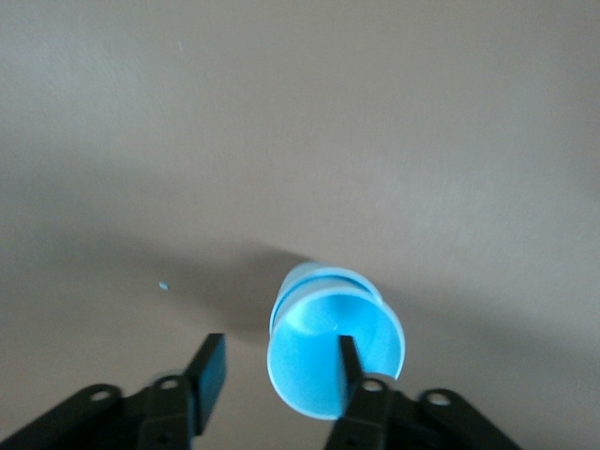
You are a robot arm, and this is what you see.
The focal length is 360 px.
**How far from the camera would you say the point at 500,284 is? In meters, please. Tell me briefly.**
From the viewpoint of this photo, the point at 500,284 is 0.326 meters away.

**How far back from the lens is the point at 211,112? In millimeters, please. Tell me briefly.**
The camera is separated from the point at 211,112 by 289 millimeters.

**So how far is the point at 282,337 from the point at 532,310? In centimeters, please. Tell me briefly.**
Measured point to point, the point at 282,337 and the point at 532,310 are 24.6 centimeters apart.

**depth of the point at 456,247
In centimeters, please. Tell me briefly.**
The camera sees the point at 456,247 at a depth of 31.9 centimeters.

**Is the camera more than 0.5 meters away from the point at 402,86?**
no

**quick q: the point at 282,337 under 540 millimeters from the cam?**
yes

